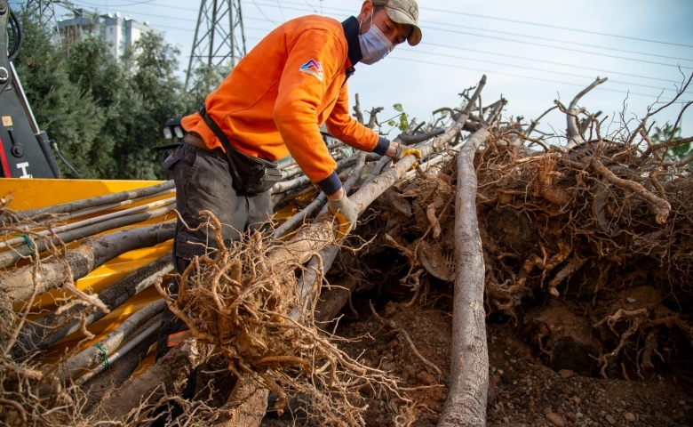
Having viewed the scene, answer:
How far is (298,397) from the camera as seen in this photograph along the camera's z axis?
7.70 feet

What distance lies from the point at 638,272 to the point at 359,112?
2825 millimetres

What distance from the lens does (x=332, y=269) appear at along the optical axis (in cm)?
335

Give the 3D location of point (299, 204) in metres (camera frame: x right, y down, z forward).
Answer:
(-0.37, -0.07, 3.83)

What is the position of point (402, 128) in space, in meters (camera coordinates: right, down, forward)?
(0.53, -0.80, 4.54)

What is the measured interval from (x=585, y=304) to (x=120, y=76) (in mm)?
12915

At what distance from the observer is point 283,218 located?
3.63 metres

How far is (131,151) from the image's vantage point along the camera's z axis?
13.0 m

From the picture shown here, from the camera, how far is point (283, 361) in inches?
67.4

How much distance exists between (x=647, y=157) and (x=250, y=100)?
237 cm

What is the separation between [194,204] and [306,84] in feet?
2.51

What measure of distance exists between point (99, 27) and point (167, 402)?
16.4m

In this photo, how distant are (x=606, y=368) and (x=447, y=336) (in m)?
0.93

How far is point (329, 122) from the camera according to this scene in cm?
291

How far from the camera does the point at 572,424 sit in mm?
2391

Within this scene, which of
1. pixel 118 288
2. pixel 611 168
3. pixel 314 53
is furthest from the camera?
pixel 611 168

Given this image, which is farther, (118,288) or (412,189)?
(412,189)

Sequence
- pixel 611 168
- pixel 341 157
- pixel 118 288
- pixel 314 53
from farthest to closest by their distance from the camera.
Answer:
pixel 341 157 > pixel 611 168 > pixel 118 288 > pixel 314 53

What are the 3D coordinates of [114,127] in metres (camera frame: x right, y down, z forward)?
(-6.01, -2.22, 12.51)

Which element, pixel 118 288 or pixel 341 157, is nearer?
pixel 118 288

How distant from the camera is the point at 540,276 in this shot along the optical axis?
2980mm

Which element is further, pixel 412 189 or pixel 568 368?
pixel 412 189

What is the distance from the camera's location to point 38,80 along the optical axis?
33.3 ft
